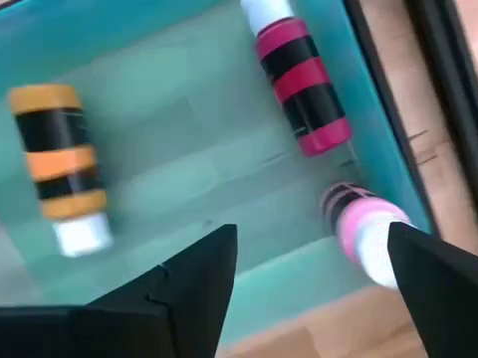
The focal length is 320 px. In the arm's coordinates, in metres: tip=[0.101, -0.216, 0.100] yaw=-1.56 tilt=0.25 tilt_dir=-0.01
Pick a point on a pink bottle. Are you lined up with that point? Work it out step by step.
Pink bottle: at (362, 224)
Where the gripper would land: (303, 187)
Gap right in the picture ≈ 0.022 m
Gap up in the picture ≈ -0.004 m
Picture right, in the arm's axes = (cos(yaw), sin(yaw)) = (cos(-1.56), sin(-1.56)) = (0.011, -1.000)
Picture up, in the arm's axes = (-sin(yaw), cos(yaw)) = (1.000, 0.011)
Move = gap right × picture right + gap up × picture up = 0.022 × (0.011, -1.000) + (-0.004) × (1.000, 0.011) = (-0.004, -0.022) m
New position = tip + move = (0.101, -0.216) + (-0.004, -0.022) = (0.097, -0.238) m
Distance to move = √((-0.004)² + (-0.022)²) = 0.022 m
Lined up (within 0.02 m)? 0.022 ≥ 0.02, so no
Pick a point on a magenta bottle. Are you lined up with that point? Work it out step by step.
Magenta bottle: at (302, 85)
Where the gripper would land: (303, 187)
Gap right in the picture ≈ -0.002 m
Gap up in the picture ≈ 0.063 m
Picture right, in the arm's axes = (cos(yaw), sin(yaw)) = (cos(-1.56), sin(-1.56)) = (0.011, -1.000)
Picture up, in the arm's axes = (-sin(yaw), cos(yaw)) = (1.000, 0.011)
Move = gap right × picture right + gap up × picture up = -0.002 × (0.011, -1.000) + 0.063 × (1.000, 0.011) = (0.063, 0.003) m
New position = tip + move = (0.101, -0.216) + (0.063, 0.003) = (0.164, -0.213) m
Distance to move = √(0.063² + 0.003²) = 0.063 m
Lined up (within 0.02 m)? 0.063 ≥ 0.02, so no
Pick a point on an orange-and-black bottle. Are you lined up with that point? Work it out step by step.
Orange-and-black bottle: at (58, 163)
Where the gripper would land: (303, 187)
Gap right in the picture ≈ -0.139 m
Gap up in the picture ≈ 0.019 m
Picture right, in the arm's axes = (cos(yaw), sin(yaw)) = (cos(-1.56), sin(-1.56)) = (0.011, -1.000)
Picture up, in the arm's axes = (-sin(yaw), cos(yaw)) = (1.000, 0.011)
Move = gap right × picture right + gap up × picture up = -0.139 × (0.011, -1.000) + 0.019 × (1.000, 0.011) = (0.017, 0.139) m
New position = tip + move = (0.101, -0.216) + (0.017, 0.139) = (0.118, -0.077) m
Distance to move = √(0.017² + 0.139²) = 0.140 m
Lined up (within 0.02 m)? 0.140 ≥ 0.02, so no
